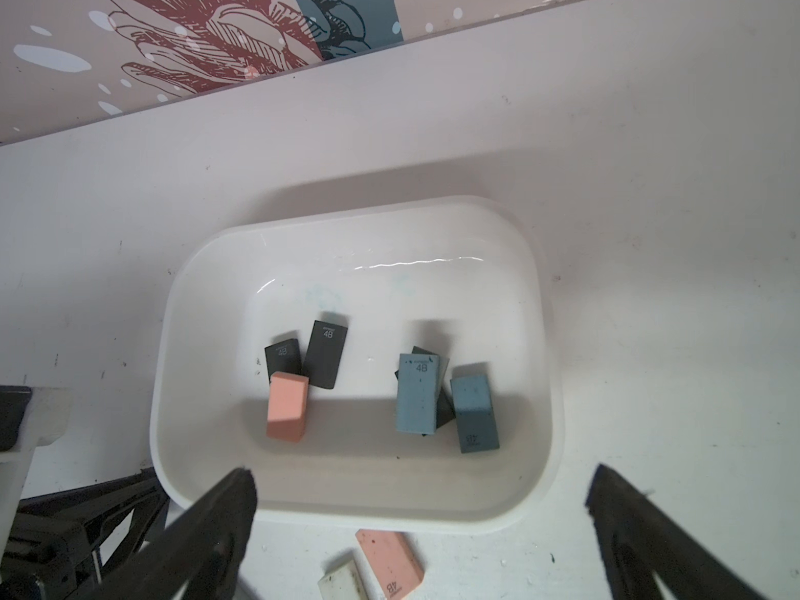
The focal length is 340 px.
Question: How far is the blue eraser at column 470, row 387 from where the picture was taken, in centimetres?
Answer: 22.8 centimetres

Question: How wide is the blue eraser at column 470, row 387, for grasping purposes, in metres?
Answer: 0.024 metres

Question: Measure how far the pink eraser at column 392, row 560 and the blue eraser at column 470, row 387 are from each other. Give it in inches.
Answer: 4.5 inches

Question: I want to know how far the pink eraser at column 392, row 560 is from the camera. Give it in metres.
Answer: 0.220 metres

